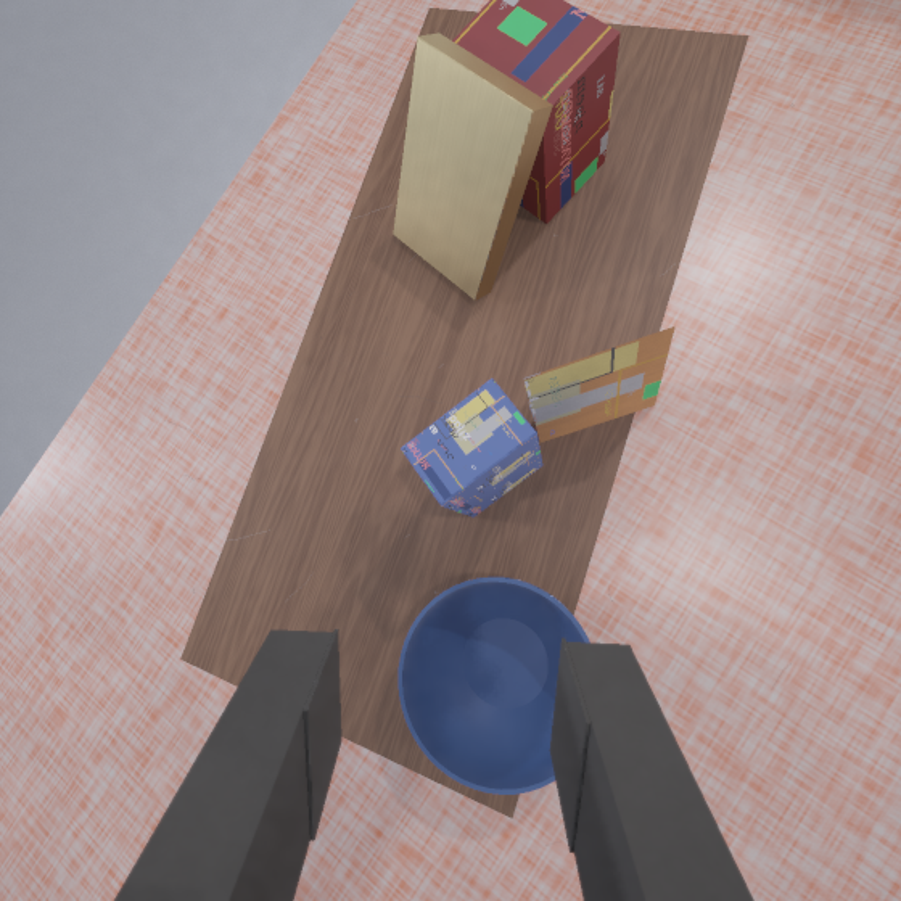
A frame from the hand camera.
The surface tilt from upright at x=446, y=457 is 90°.
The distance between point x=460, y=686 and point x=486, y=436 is 15 cm.
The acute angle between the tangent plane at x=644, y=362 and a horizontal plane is 80°.
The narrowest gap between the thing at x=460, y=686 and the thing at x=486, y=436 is 3 cm.
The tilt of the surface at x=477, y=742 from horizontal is 55°.
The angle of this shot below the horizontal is 75°.
